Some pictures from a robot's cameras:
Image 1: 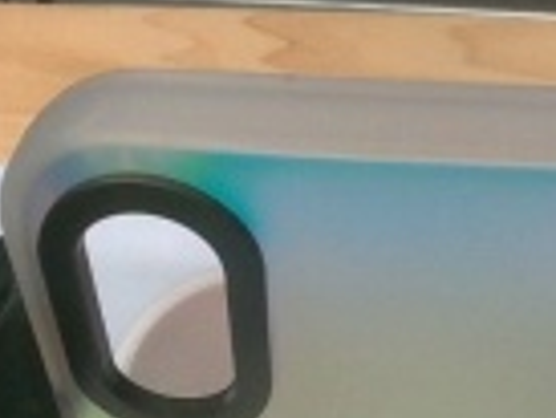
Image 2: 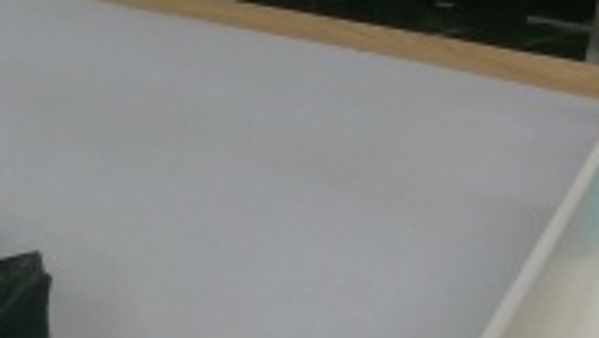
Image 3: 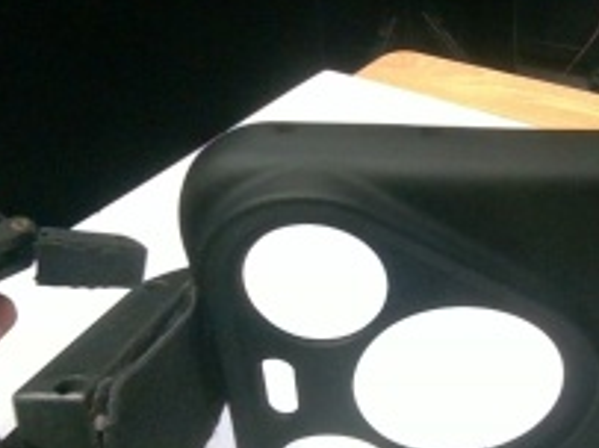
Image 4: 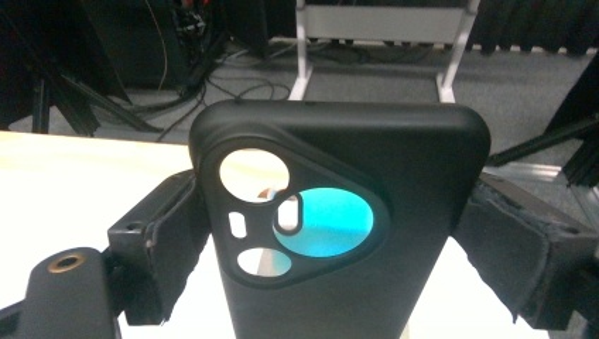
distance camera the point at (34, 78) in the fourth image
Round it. About 49 inches.
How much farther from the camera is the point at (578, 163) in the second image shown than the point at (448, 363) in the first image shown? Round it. 11 inches.
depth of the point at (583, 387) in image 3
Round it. About 3 inches.
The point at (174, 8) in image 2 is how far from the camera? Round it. About 24 inches.
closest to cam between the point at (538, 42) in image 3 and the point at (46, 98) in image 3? The point at (46, 98) in image 3.
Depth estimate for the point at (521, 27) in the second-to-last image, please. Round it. About 61 inches.
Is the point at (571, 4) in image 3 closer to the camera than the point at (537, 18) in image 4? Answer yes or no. Yes.
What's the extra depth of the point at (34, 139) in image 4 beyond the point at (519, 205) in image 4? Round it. About 16 inches.
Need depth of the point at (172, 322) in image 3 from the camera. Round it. About 3 inches.
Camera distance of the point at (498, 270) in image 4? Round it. About 3 inches.
